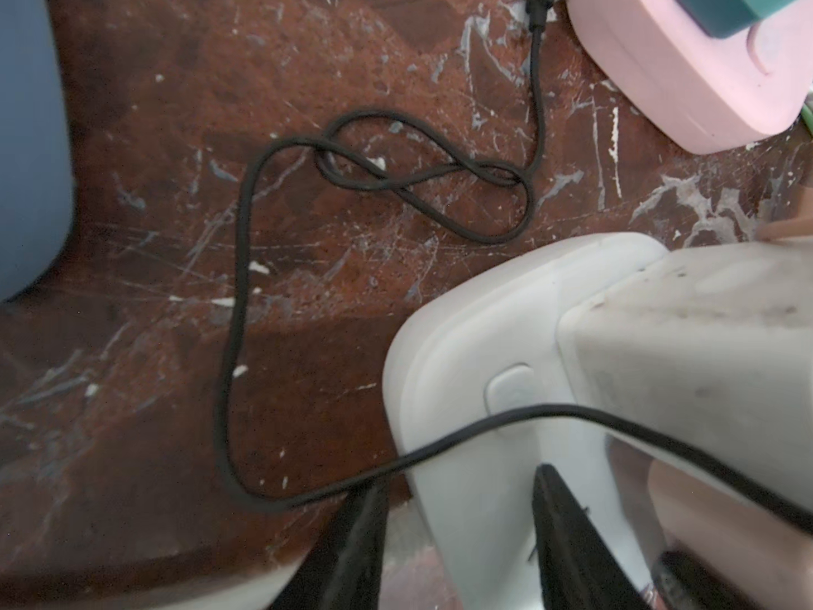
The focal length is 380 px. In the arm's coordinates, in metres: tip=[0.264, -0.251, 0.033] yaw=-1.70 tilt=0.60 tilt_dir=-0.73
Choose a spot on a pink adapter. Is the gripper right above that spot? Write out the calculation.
Pink adapter: at (720, 91)
Where the gripper would land: (456, 491)
Offset right in the image ≈ 0.091 m
Offset up in the image ≈ 0.107 m
Image right, in the arm's axes = (cos(yaw), sin(yaw)) = (cos(-1.70), sin(-1.70)) = (-0.129, -0.992)
Image up, in the arm's axes = (-sin(yaw), cos(yaw)) = (0.992, -0.129)
Move = offset right × image right + offset up × image up = 0.091 × (-0.129, -0.992) + 0.107 × (0.992, -0.129) = (0.094, -0.104) m
Goal = tip + move = (0.264, -0.251) + (0.094, -0.104) = (0.358, -0.355) m
Length of the move = √(0.094² + (-0.104)²) = 0.140 m
Lined up (within 0.02 m)? 0.140 ≥ 0.02, so no
